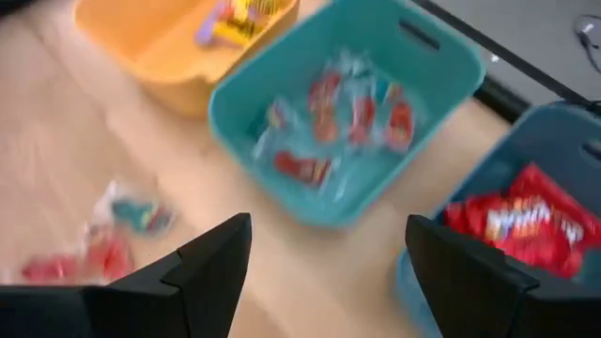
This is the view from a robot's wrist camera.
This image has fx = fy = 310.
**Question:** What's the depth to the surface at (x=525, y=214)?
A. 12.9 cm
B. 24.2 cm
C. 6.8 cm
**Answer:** B. 24.2 cm

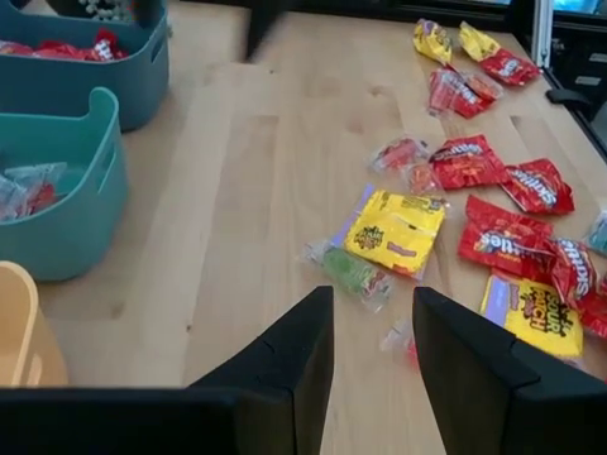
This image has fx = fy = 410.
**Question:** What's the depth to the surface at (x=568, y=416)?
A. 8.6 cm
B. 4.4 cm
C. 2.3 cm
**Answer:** B. 4.4 cm

